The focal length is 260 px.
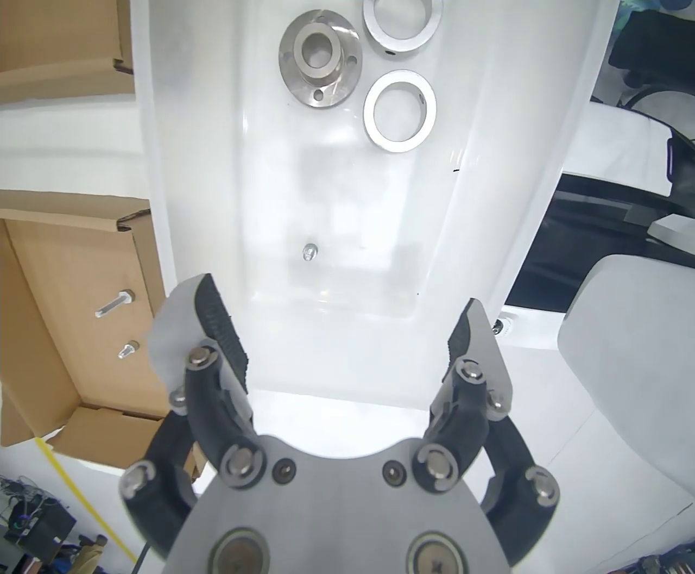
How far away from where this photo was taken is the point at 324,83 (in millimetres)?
171

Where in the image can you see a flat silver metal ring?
(399,111)

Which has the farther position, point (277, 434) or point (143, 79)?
point (277, 434)

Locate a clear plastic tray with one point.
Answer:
[347, 218]

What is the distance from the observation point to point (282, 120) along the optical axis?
0.192 metres

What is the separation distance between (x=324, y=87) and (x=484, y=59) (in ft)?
0.367

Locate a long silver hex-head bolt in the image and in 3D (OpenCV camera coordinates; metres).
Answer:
(113, 305), at (-0.225, 0.015, 0.249)

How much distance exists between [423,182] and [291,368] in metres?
0.238

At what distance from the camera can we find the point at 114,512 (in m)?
2.114

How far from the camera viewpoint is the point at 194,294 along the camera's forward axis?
0.104 m

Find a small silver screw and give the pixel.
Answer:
(309,252)

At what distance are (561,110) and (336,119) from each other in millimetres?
167

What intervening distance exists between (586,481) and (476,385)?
266.5 centimetres

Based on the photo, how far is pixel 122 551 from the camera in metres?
2.598

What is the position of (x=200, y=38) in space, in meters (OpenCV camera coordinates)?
(-0.097, -0.177, 0.168)

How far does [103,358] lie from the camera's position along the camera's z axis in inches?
12.16

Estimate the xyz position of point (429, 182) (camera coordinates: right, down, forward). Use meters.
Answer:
(0.073, -0.086, 0.207)

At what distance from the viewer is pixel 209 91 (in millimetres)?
184

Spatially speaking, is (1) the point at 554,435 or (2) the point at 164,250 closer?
(2) the point at 164,250

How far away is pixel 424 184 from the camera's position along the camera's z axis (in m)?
0.208

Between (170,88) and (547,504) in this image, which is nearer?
(547,504)
